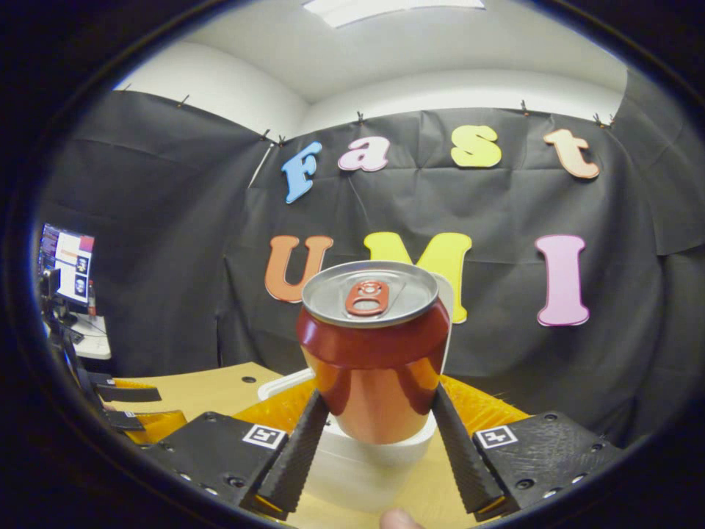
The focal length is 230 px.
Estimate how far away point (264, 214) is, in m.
1.010
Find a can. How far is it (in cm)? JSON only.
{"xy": [372, 324], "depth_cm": 7.7}
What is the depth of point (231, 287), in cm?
95.9
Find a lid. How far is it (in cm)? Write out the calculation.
Location: (366, 294)
Opposite edges: (302, 294), (438, 294)
Size in pixels = 438 - 302 = 136 px
Real size ≈ 5.5 cm
Depth = focal length * real size / size in pixels = 230 * 5.5 / 136 = 9.3 cm
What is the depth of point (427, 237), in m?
0.729
